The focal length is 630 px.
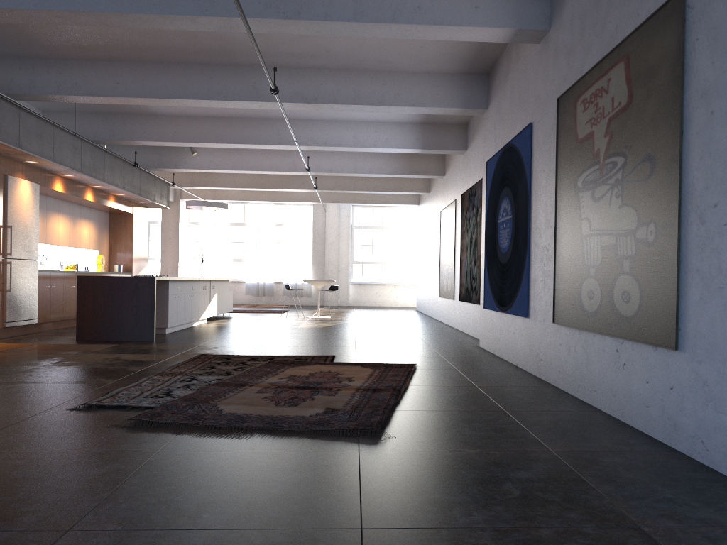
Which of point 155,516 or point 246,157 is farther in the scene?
point 246,157

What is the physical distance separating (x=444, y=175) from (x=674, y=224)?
11.4m

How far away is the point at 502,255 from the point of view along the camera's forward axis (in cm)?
801

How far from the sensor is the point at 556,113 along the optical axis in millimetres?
5983

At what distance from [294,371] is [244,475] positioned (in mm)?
3249

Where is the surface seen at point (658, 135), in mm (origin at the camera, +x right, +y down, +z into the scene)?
(1674, -939, 3927)

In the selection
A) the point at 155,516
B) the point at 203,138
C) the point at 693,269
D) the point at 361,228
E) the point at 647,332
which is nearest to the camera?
the point at 155,516

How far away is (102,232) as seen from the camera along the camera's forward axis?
47.1 ft

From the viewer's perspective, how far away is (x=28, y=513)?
8.28 feet

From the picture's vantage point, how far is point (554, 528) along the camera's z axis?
2.46 meters

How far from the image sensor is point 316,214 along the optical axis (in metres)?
23.2

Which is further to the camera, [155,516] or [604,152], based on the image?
[604,152]

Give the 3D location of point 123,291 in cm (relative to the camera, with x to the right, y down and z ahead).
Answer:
(-398, 8, 938)

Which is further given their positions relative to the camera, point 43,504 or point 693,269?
point 693,269

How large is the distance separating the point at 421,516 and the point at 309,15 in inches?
200

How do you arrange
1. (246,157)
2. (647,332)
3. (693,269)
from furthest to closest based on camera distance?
1. (246,157)
2. (647,332)
3. (693,269)

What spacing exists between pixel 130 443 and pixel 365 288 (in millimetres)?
19907

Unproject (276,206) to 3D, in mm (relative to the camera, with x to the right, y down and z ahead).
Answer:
(-4201, -2932, 23207)

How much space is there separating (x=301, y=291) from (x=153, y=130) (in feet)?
38.8

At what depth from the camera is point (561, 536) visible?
238cm

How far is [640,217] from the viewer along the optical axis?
4161 mm

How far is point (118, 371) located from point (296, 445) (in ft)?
11.4

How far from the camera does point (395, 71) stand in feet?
29.6
